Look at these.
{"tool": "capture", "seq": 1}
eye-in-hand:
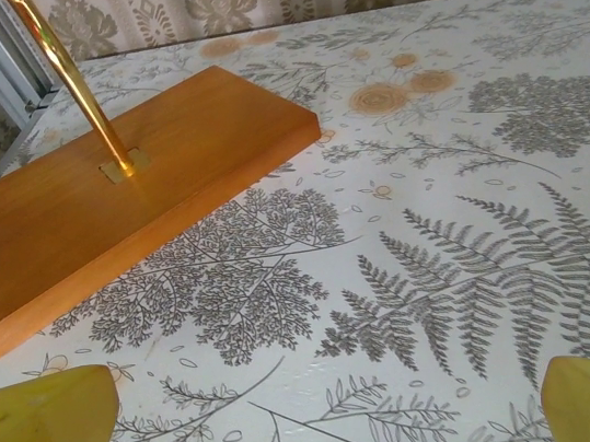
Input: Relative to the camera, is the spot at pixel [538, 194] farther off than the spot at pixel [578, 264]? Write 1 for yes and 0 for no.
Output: 1
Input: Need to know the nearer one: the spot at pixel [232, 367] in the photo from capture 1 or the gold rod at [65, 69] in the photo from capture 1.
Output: The spot at pixel [232, 367] in the photo from capture 1.
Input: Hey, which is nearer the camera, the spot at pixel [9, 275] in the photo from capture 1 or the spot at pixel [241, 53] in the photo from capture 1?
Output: The spot at pixel [9, 275] in the photo from capture 1.
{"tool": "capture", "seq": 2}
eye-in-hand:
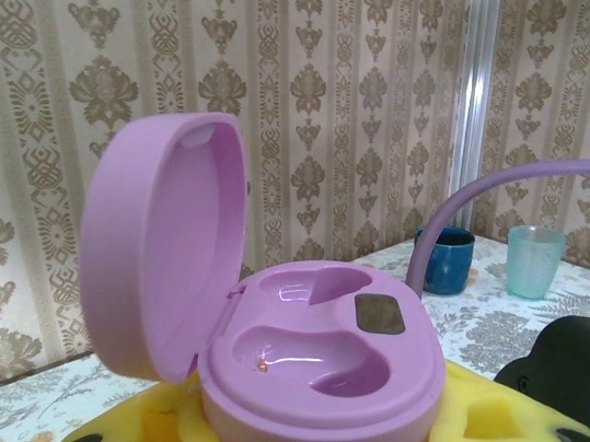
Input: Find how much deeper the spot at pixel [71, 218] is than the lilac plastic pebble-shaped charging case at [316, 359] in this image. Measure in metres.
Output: ~0.409 metres.
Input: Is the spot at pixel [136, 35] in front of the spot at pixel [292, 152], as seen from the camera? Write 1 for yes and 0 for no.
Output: 1
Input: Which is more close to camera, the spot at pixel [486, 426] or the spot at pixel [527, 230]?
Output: The spot at pixel [486, 426].
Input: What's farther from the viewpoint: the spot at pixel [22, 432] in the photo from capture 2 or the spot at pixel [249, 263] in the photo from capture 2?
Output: The spot at pixel [249, 263] in the photo from capture 2.
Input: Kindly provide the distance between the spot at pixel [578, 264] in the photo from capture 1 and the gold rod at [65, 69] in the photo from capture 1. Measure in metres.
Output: ~0.262 metres.
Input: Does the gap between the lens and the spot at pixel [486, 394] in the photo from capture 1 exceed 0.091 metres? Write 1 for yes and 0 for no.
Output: 1
